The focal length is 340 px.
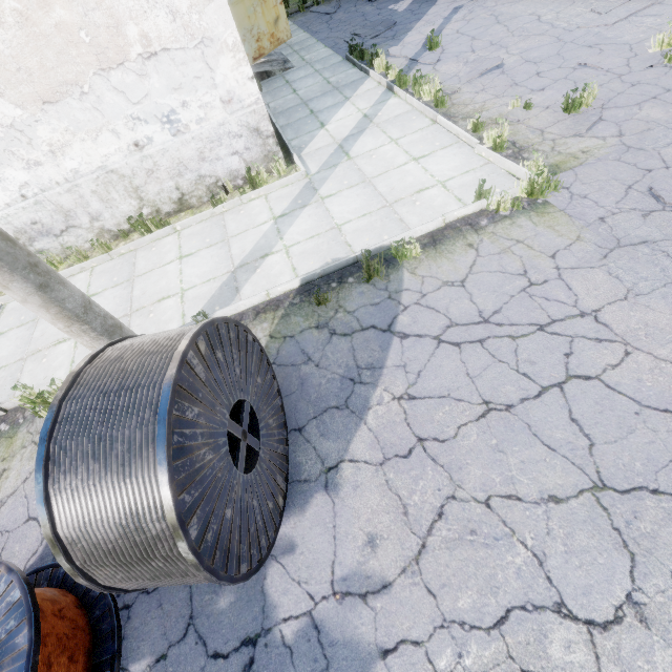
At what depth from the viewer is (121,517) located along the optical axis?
1.97 meters

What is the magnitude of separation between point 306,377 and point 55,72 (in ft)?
21.0

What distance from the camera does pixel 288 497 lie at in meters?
3.56

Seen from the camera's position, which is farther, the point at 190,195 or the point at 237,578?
the point at 190,195

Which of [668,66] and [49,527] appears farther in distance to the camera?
[668,66]

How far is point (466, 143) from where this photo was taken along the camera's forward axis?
6523mm

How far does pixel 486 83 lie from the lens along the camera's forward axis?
25.3 feet

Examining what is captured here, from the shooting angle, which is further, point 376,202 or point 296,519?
point 376,202

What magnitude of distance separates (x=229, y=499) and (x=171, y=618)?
1.81m

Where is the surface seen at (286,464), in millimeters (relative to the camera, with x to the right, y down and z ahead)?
(-544, 1404, 3668)

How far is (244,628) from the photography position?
3.01m

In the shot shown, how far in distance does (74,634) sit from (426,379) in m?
4.19

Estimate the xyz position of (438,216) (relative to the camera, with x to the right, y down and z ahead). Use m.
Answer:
(1.68, -1.95, 5.51)

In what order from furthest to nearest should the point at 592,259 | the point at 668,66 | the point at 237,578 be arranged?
the point at 668,66 → the point at 592,259 → the point at 237,578

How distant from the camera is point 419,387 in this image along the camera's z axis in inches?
154

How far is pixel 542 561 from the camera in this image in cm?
279

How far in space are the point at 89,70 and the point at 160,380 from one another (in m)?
6.43

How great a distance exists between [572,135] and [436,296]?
14.0ft

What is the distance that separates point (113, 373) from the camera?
2.30 meters

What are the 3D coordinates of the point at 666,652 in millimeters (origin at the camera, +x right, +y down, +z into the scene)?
(2321, 2225, 2361)

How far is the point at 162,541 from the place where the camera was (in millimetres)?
1993

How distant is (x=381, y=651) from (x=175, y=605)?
6.50 ft

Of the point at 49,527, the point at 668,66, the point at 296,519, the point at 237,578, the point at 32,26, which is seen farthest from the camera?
the point at 668,66
